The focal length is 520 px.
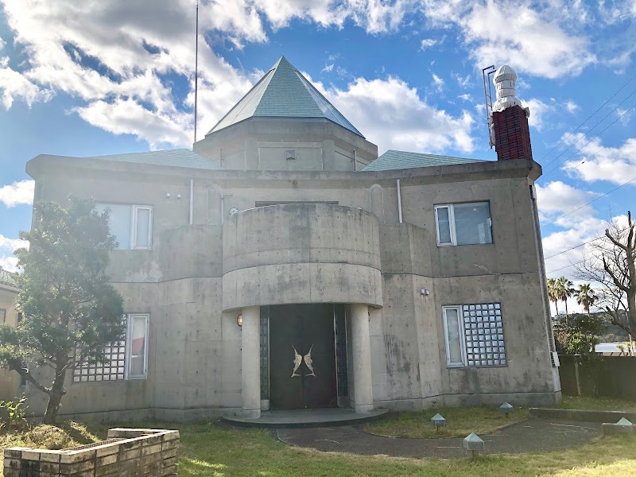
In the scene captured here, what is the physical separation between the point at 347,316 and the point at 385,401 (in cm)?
279

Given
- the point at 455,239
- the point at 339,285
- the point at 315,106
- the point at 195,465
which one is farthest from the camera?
the point at 315,106

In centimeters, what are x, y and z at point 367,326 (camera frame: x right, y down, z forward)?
(141, 250, 1477)

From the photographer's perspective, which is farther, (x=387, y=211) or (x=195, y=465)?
(x=387, y=211)

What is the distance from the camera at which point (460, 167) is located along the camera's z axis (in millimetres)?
17516

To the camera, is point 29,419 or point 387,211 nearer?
point 29,419

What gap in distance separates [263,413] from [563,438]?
25.0ft

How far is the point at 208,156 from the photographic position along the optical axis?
21422 mm

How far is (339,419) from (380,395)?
2.02m

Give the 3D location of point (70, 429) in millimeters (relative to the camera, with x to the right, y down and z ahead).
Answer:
(-5817, 4491, 12211)

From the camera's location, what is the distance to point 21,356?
12.1 metres

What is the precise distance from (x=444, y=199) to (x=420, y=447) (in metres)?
9.27

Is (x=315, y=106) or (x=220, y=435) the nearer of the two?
(x=220, y=435)

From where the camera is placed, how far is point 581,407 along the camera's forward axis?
1566 cm

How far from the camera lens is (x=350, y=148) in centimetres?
2156

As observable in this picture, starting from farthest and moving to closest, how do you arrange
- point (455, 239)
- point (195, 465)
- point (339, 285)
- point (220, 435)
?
point (455, 239), point (339, 285), point (220, 435), point (195, 465)

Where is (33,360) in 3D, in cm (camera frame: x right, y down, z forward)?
(-707, 304, 1293)

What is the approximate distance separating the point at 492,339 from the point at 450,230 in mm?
3776

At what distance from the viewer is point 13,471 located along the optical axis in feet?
22.2

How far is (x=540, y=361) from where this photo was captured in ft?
53.0

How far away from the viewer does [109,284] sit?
586 inches

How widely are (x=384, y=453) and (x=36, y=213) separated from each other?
1007 cm

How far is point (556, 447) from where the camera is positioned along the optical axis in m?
10.2
